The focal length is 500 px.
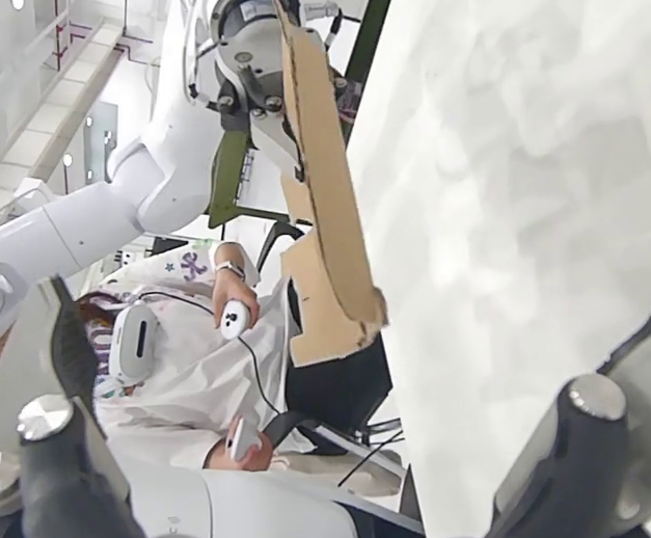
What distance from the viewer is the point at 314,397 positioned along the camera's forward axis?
94.7 centimetres

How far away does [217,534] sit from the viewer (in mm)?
499

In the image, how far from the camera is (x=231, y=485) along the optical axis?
0.559 meters

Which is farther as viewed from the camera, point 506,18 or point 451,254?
point 451,254

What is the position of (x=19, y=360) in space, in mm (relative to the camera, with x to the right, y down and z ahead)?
(-58, 17, 95)

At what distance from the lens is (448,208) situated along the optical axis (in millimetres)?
436

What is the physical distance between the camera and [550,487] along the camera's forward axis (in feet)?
0.223

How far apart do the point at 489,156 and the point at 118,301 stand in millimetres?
910

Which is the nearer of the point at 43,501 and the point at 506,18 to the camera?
the point at 43,501

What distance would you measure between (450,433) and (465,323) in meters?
0.091

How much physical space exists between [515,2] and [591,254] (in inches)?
8.25

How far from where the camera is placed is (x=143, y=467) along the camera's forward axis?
0.544 m

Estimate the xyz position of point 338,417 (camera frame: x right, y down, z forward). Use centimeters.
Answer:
(2.6, 27.5, 95.2)

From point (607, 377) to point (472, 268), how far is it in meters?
0.318

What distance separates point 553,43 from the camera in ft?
1.001

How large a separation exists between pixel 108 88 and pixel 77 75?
0.467m

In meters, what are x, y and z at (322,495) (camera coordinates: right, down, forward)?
(-0.003, 0.265, 0.596)

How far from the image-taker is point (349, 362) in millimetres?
905

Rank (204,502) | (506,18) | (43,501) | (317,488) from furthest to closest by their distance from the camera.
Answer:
1. (317,488)
2. (204,502)
3. (506,18)
4. (43,501)

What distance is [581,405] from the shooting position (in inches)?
2.97

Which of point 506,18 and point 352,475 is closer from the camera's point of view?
point 506,18

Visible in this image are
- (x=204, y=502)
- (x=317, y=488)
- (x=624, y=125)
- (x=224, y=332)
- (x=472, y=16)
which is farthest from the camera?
(x=224, y=332)

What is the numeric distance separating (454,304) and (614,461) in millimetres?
350
